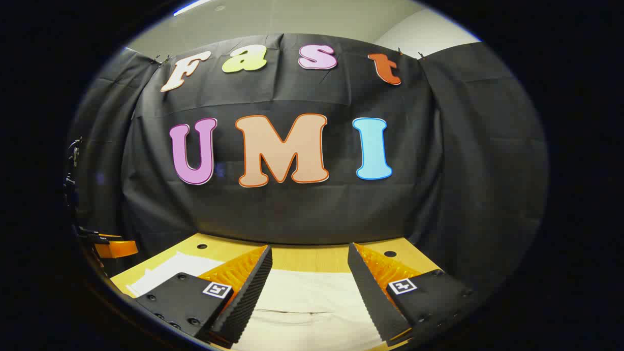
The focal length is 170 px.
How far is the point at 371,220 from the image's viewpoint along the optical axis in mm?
556

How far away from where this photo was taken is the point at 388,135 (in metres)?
0.55

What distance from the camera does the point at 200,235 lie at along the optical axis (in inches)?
20.30

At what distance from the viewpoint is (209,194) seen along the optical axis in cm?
50.5

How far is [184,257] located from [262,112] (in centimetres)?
62.6

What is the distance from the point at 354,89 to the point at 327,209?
530 millimetres

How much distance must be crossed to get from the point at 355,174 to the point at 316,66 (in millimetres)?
534

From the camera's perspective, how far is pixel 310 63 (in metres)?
0.54

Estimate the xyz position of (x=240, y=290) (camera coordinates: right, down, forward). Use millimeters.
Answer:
(-41, 77, 66)

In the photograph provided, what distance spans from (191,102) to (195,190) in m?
0.40

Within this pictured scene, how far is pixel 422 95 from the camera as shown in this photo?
0.55m

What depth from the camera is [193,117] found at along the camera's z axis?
0.47 m

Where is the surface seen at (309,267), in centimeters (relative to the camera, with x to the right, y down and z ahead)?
(-0.5, 31.5, 42.0)

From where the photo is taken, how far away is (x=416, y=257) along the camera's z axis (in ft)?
1.38

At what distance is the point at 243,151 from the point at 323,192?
0.31 metres

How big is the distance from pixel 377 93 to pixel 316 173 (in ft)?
1.50

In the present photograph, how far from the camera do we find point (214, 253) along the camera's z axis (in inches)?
16.51

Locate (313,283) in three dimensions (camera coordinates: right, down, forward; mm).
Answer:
(7, 323, 343)
